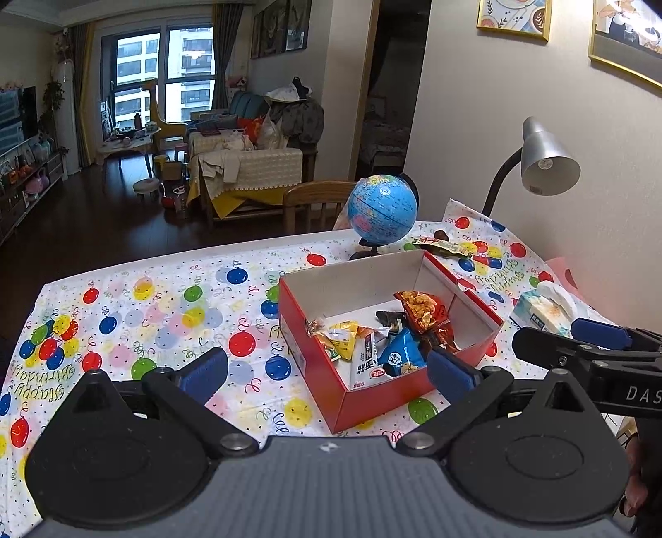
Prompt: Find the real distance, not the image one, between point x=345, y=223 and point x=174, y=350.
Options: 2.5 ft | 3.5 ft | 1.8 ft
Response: 2.5 ft

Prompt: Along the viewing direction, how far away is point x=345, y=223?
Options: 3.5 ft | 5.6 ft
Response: 3.5 ft

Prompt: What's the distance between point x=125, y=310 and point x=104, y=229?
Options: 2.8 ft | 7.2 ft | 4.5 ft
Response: 7.2 ft

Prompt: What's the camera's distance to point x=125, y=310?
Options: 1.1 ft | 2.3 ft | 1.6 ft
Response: 1.6 ft

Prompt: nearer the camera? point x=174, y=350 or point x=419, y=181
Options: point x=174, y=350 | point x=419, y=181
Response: point x=174, y=350

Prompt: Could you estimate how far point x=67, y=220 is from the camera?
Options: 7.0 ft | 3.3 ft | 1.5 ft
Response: 7.0 ft

